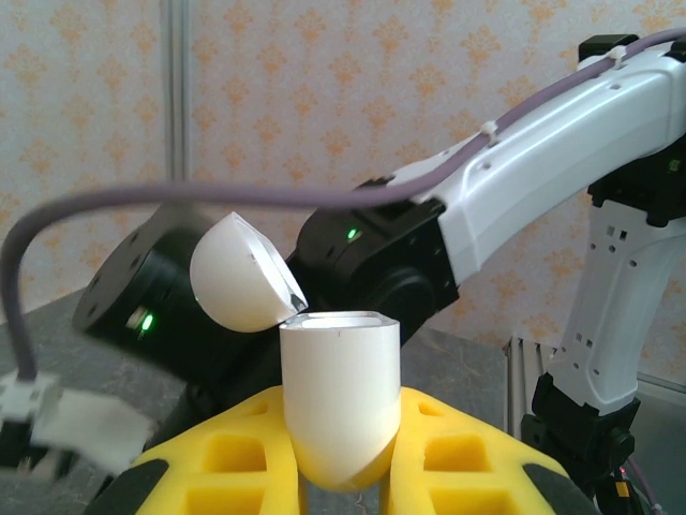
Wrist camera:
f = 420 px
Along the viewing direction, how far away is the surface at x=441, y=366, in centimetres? 65.4 centimetres
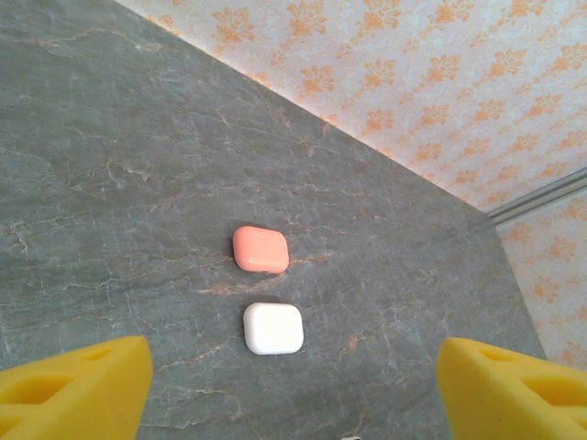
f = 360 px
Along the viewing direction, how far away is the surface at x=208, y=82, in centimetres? 43.8 centimetres
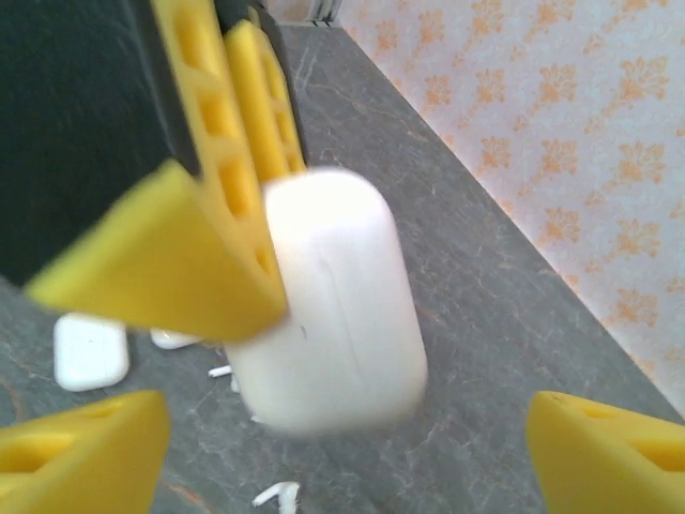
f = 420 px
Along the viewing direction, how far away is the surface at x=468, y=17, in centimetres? 60.2 centimetres
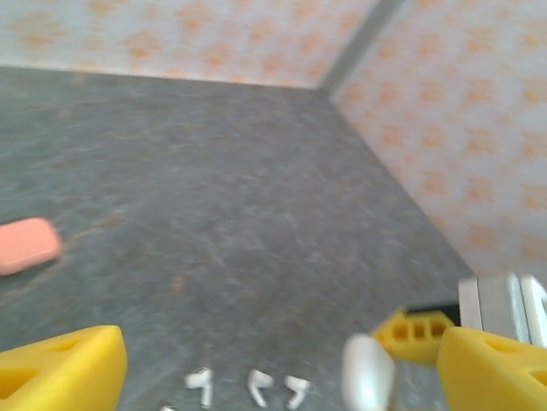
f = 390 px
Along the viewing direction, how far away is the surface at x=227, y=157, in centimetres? 58.7 centimetres
